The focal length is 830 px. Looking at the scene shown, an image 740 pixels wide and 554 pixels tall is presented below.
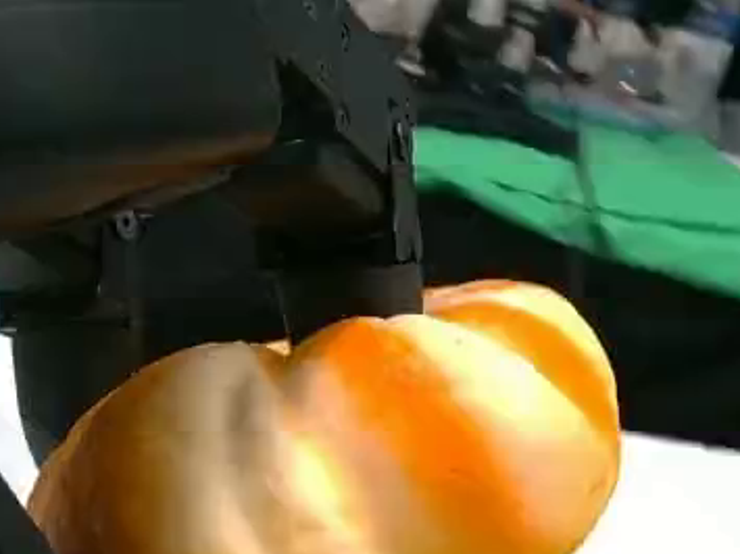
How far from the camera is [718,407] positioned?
0.676m

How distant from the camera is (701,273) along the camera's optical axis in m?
0.654

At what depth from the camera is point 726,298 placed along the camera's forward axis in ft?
2.180

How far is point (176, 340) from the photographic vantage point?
569 mm

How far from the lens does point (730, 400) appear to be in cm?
67.5

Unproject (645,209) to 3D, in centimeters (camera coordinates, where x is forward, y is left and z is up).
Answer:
(70.3, -22.3, 5.4)

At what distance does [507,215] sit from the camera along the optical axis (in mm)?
644

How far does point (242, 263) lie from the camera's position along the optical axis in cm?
59.2

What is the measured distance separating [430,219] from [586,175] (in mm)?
228

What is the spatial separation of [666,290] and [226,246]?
341mm

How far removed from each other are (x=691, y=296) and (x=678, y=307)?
0.039 feet

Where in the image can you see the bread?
(338, 490)

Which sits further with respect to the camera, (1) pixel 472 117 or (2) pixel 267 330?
(1) pixel 472 117

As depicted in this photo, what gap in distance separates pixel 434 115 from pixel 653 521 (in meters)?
0.621

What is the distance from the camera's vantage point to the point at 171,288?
57.4 centimetres

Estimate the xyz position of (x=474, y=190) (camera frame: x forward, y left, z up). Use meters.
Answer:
(0.643, -0.077, 0.064)
